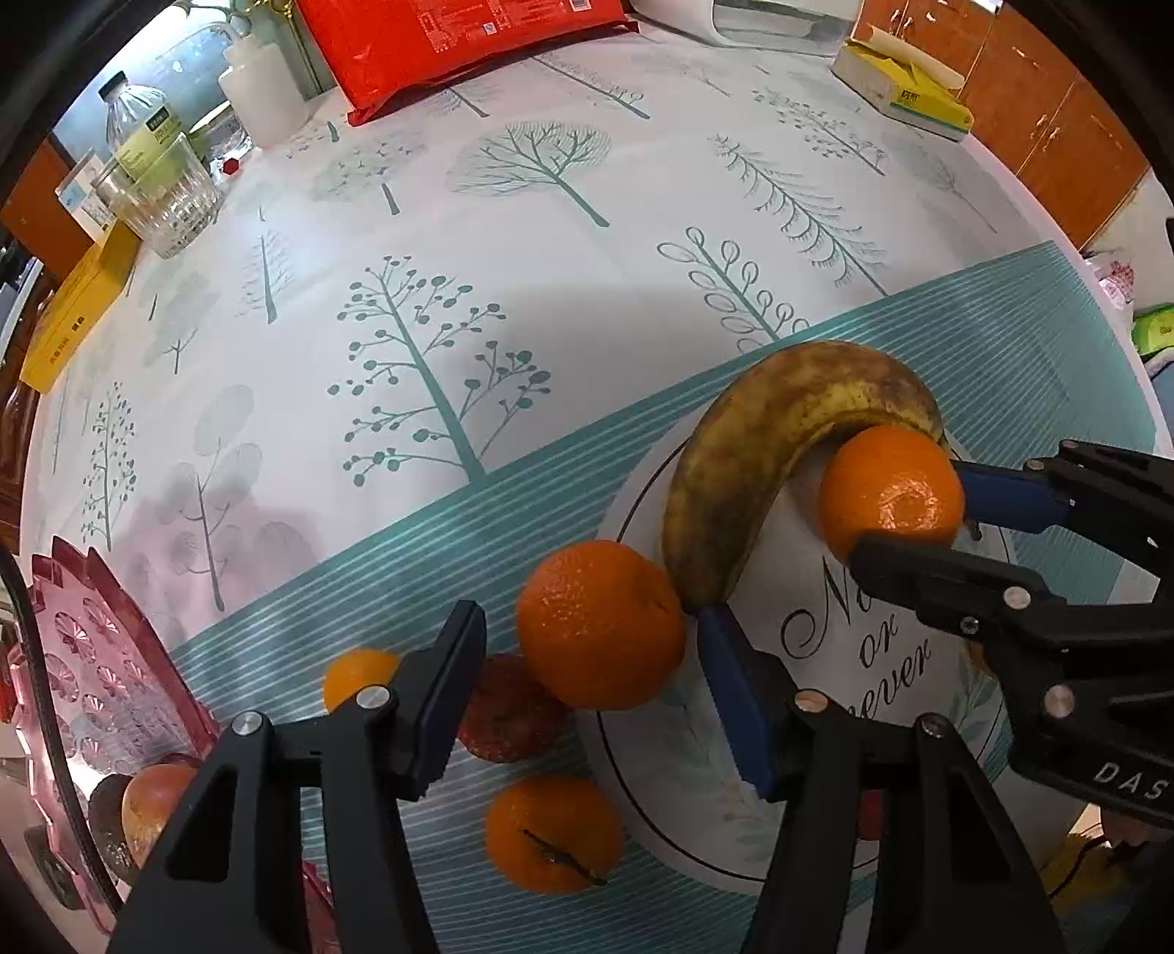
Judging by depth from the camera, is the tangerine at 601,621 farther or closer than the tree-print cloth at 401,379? Closer.
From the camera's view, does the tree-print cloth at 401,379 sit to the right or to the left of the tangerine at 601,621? Left.
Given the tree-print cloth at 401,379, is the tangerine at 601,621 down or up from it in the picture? Down.
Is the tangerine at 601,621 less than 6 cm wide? Yes.
